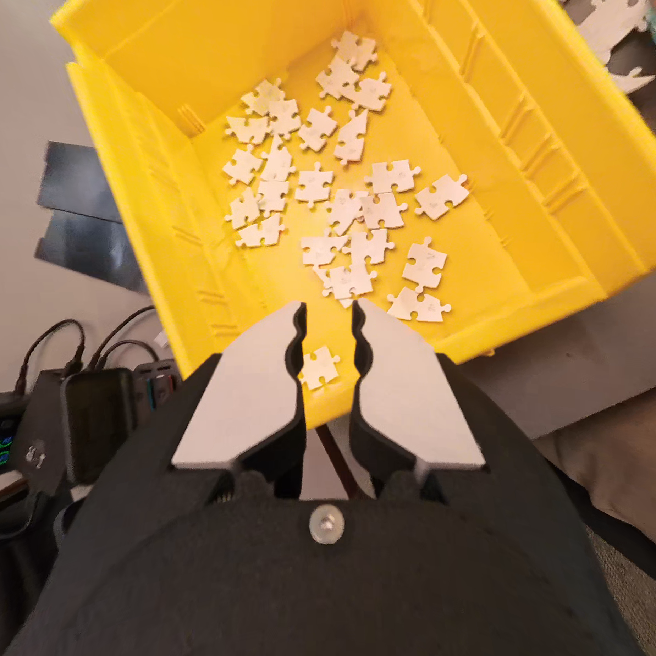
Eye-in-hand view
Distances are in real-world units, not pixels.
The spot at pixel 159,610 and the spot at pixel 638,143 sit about 18.6 cm from each other.
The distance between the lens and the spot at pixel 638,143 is 10.4 cm.
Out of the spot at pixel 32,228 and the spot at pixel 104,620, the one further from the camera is the spot at pixel 32,228.
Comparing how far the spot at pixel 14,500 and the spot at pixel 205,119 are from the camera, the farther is the spot at pixel 14,500.
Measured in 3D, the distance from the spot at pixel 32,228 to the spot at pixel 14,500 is 30.6 cm.
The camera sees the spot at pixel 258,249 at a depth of 24.5 cm.
